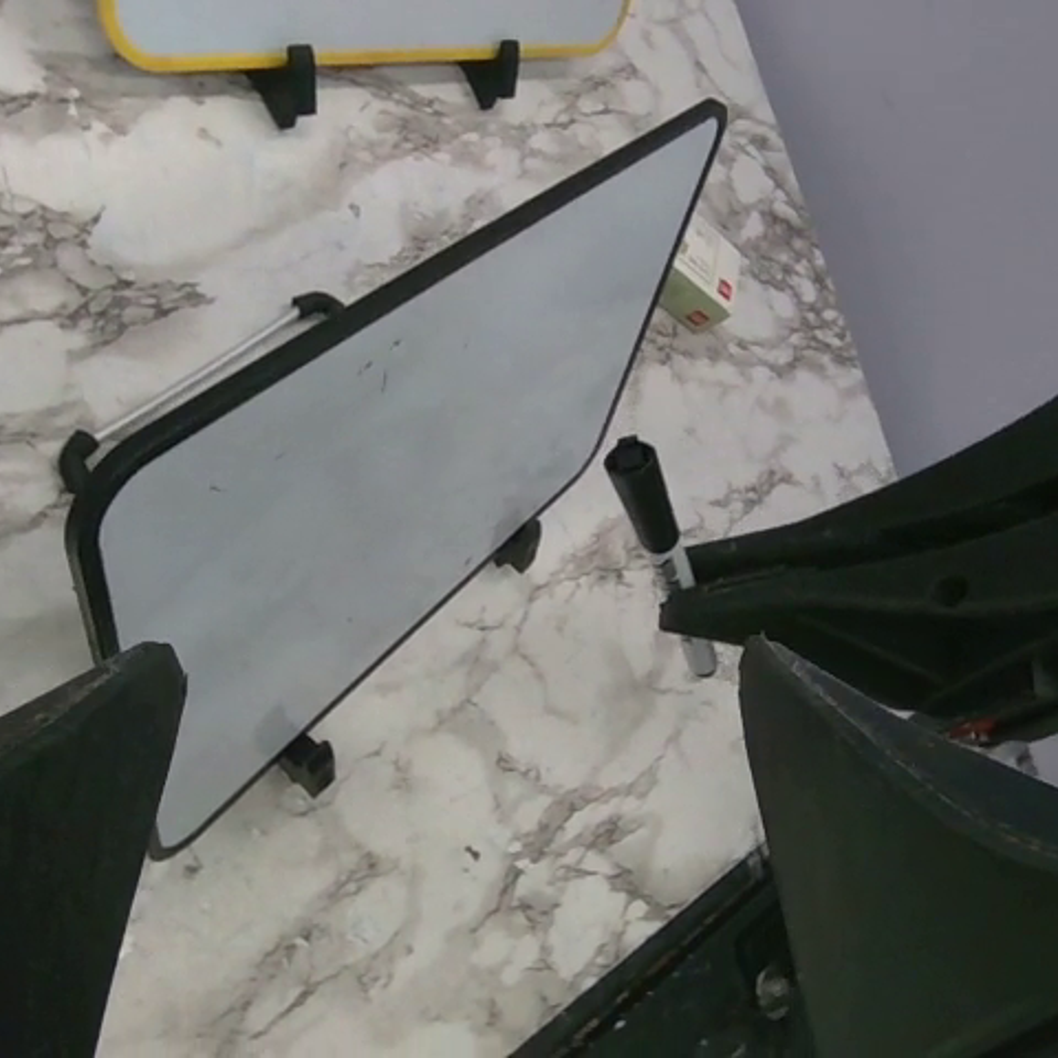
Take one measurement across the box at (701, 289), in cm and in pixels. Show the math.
Actual size ≈ 6.4 cm
Edges: (686, 327), (722, 237)
Size in the image = √((722 − 686)² + (327 − 237)²) = 97 px
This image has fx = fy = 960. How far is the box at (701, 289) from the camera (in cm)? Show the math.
Distance from the camera = focal length × actual size / size in the image = 960 × 6.4 / 97 = 63.3 cm
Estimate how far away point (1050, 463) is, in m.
0.215
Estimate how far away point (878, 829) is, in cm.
9.3
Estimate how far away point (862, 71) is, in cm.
77.3
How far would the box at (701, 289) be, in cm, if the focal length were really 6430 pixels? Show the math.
Distance from the camera = focal length × actual size / size in the image = 6430 × 6.4 / 97 = 424.2 cm
